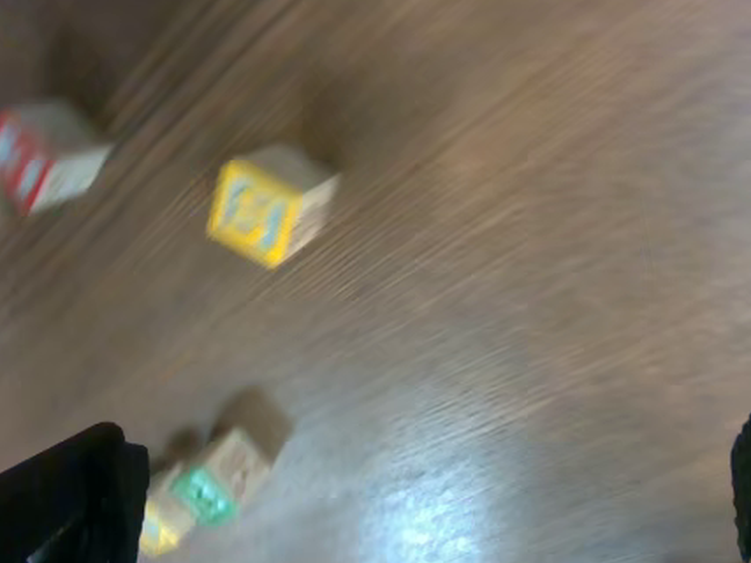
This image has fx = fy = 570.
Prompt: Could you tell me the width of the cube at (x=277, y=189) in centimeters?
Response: approximately 4.3 cm

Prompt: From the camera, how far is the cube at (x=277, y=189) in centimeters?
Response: approximately 19.9 cm

